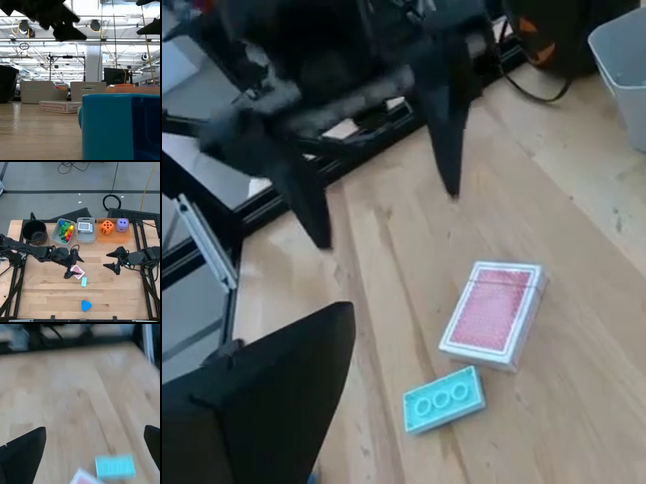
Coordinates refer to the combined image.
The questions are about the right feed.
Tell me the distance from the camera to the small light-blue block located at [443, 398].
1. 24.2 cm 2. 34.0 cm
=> 2
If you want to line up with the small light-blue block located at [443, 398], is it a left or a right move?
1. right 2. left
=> 2
